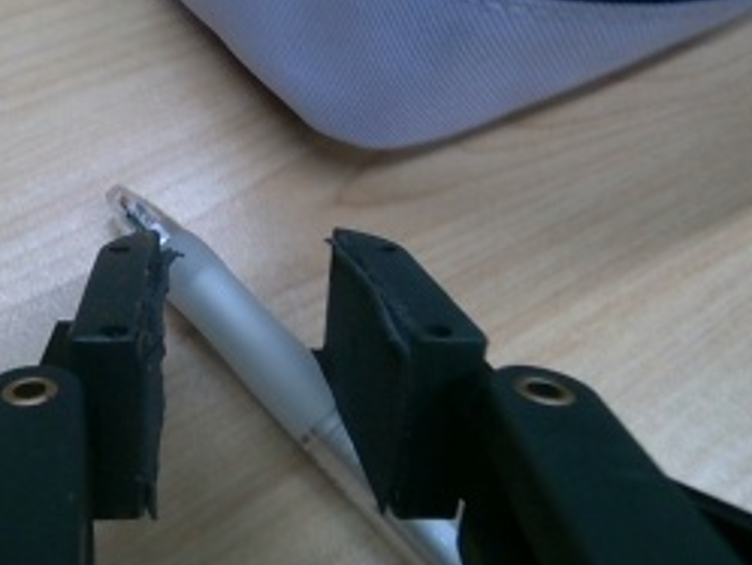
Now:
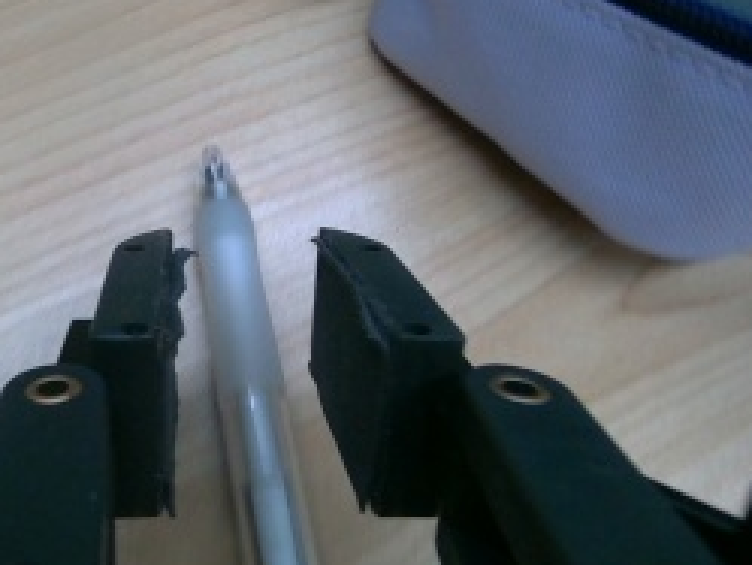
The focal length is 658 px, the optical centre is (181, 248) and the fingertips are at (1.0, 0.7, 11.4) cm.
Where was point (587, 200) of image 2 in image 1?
[290, 91]
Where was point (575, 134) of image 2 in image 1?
[269, 22]
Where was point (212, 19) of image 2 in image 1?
out of view
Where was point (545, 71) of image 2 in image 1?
out of view
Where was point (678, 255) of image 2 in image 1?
[371, 144]
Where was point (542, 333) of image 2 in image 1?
[251, 227]
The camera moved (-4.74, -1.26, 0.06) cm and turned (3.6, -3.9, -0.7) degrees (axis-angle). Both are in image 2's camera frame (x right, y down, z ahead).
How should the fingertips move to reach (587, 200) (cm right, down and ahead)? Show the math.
Same point in image 1: (290, 91)
Lens distortion: small
Without the rotation = (290, 91) rotated by (-3.6, 3.9, 0.7) degrees = (337, 134)
Shift in x = 337 - 587 = -250 px
Pixels from centre = 337 - 181 = 156 px
Depth = (focal length * move right - pixels from centre * move ahead) / shift = (658 * (-4.74) - 156 * 0.06) / (-250) = (-3118.92 - 9.36) / (-250) = -3128.28 / (-250) = 12.5 cm
Right of the camera = (x - centre x) * depth / focal length = (587 - 181) * 12.5 / 658 = 7.7 cm
Down from the camera = (y - centre y) * depth / focal length = (200 - 248) * 12.5 / 658 = -0.9 cm
From the fingertips = (right, down, depth) - fingertips = (7.7, -0.9, 12.5) - (1.0, 0.7, 11.4) = (6.7, -1.6, 1.1) cm
Would the fingertips close on that exact spot? no
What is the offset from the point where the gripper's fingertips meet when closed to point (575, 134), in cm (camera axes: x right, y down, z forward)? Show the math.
Same point in image 1: (269, 22)
Lens distortion: small
Without the rotation = (269, 22) rotated by (-3.6, 3.9, 0.7) degrees = (315, 66)
Shift in x = 315 - 575 = -260 px
Pixels from centre = 315 - 181 = 134 px
Depth = (focal length * move right - pixels from centre * move ahead) / shift = (658 * (-4.74) - 134 * 0.06) / (-260) = (-3118.92 - 8.04) / (-260) = -3126.96 / (-260) = 12.0 cm
Right of the camera = (x - centre x) * depth / focal length = (575 - 181) * 12.0 / 658 = 7.2 cm
Down from the camera = (y - centre y) * depth / focal length = (134 - 248) * 12.0 / 658 = -2.1 cm
From the fingertips = (right, down, depth) - fingertips = (7.2, -2.1, 12.0) - (1.0, 0.7, 11.4) = (6.2, -2.8, 0.6) cm
Would the fingertips close on that exact spot? no
